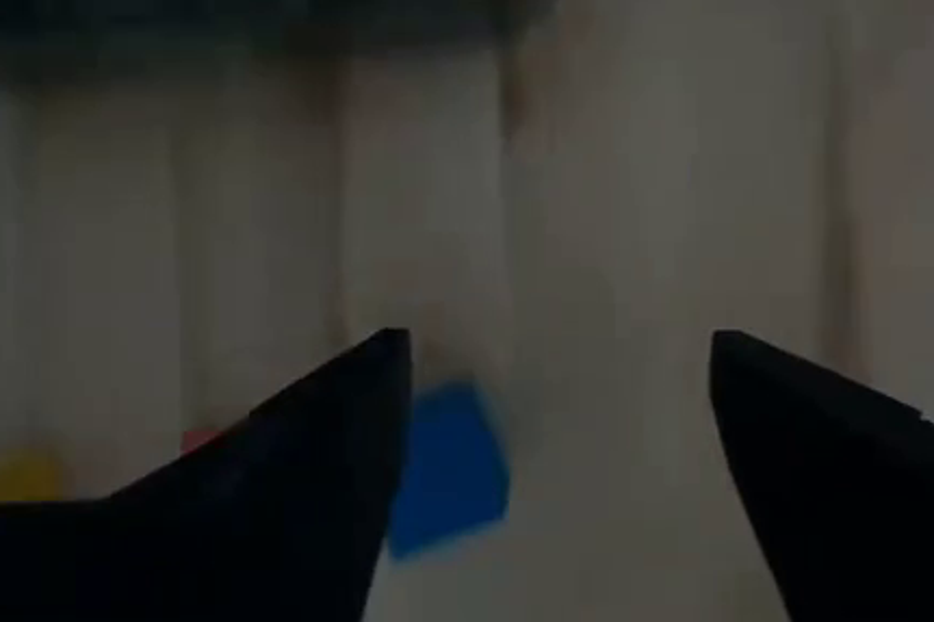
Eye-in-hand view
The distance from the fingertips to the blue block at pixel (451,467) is 7.0 centimetres.
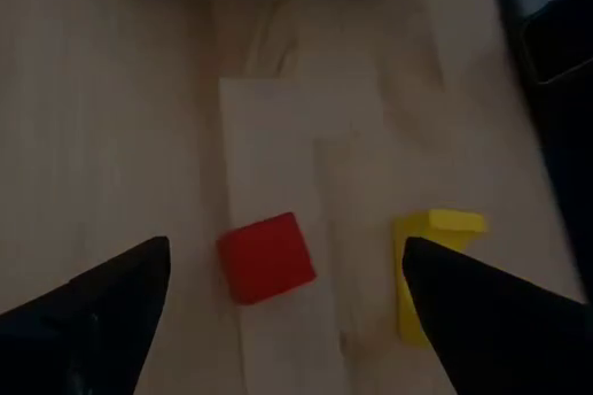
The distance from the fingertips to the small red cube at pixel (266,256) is 4.0 centimetres.
